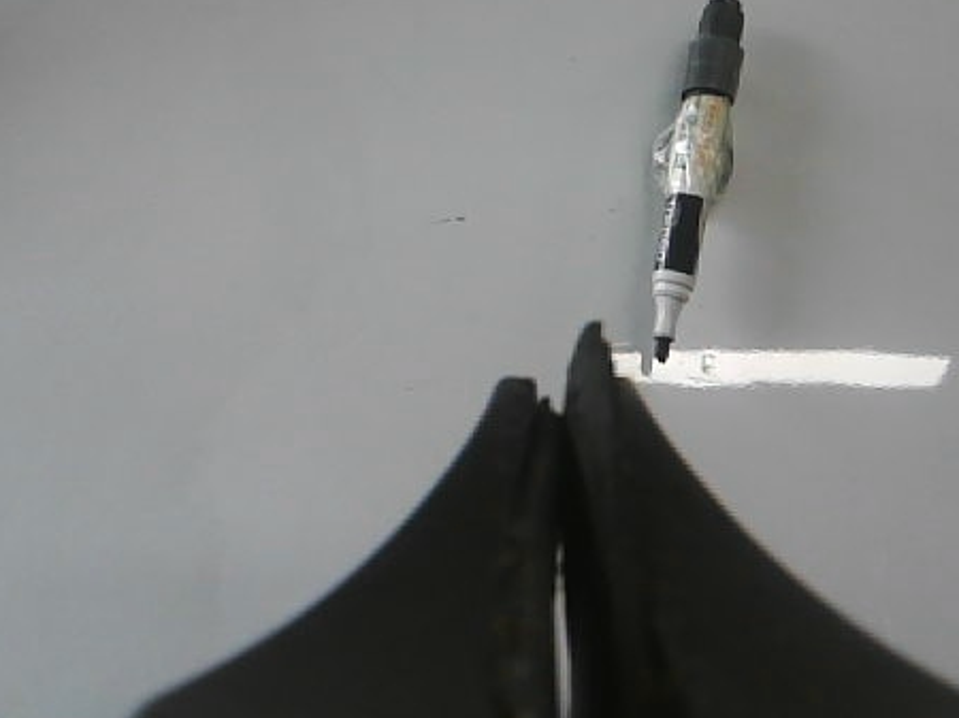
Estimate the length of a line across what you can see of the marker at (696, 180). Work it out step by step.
Real size ≈ 2.6 cm
Endpoints: (654, 176), (727, 183)
Size in pixels = √((727 − 654)² + (183 − 176)²) = 73 px
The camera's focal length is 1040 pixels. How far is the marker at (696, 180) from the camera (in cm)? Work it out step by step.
Depth = focal length × real size / size in pixels = 1040 × 2.6 / 73 = 37.0 cm
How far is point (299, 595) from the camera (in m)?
0.35
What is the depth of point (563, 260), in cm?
38.3
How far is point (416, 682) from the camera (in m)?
0.06
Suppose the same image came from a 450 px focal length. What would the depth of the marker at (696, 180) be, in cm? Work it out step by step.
Depth = focal length × real size / size in pixels = 450 × 2.6 / 73 = 16.0 cm
